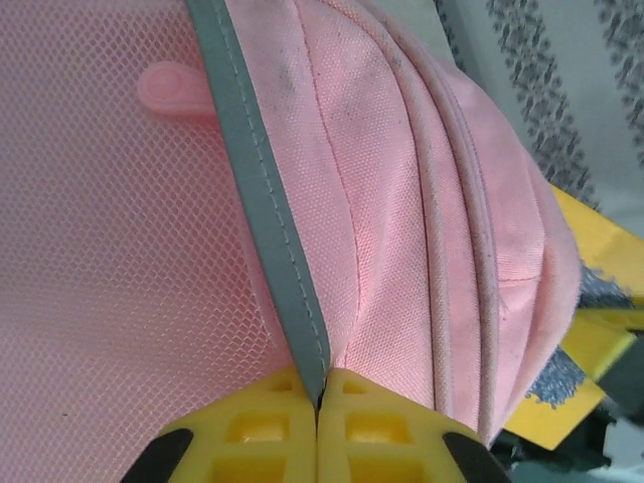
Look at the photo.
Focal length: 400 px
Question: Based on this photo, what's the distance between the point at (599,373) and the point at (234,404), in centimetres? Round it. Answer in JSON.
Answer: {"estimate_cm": 22}

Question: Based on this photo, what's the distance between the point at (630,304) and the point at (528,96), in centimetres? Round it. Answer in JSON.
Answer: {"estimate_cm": 53}

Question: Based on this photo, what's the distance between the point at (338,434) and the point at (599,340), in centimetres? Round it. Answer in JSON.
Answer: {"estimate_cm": 21}

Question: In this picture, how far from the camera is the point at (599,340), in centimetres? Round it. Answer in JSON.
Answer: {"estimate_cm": 21}

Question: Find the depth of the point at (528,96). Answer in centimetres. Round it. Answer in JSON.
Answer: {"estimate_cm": 64}

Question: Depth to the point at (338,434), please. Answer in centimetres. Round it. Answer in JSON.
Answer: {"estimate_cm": 6}

